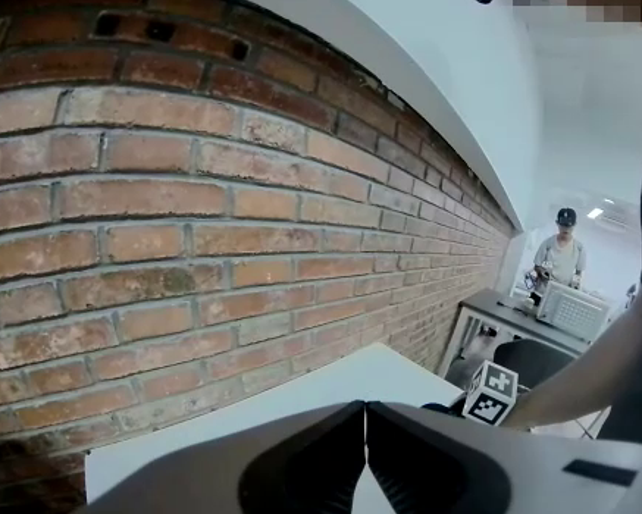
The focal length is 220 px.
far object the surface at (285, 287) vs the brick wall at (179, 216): surface at (285, 287)
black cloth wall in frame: No
